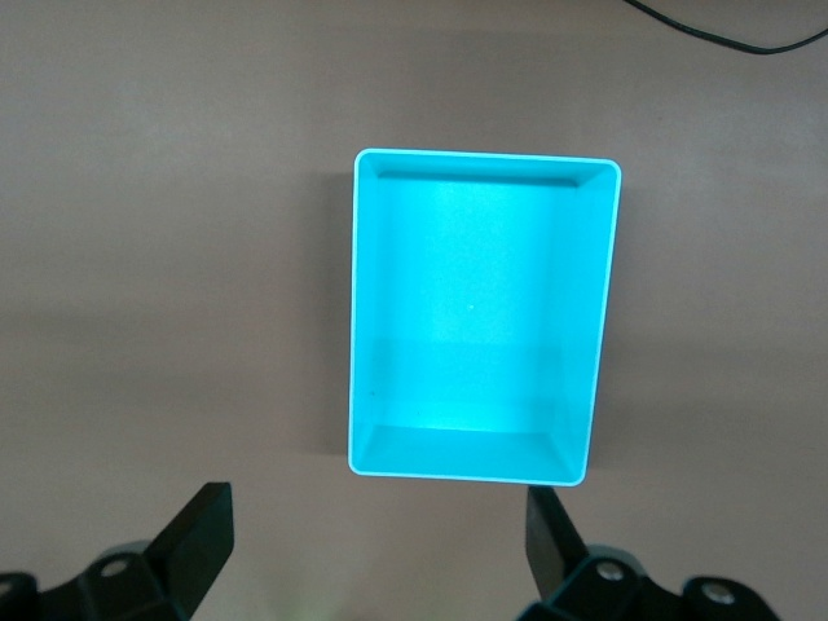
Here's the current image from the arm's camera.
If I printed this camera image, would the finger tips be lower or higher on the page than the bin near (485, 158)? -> Lower
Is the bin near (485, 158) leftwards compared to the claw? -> No
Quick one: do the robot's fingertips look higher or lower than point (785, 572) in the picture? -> Higher
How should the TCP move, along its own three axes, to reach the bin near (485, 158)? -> Right 7.4 centimetres, up 16.2 centimetres and forward 29.5 centimetres
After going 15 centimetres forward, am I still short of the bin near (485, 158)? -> Yes
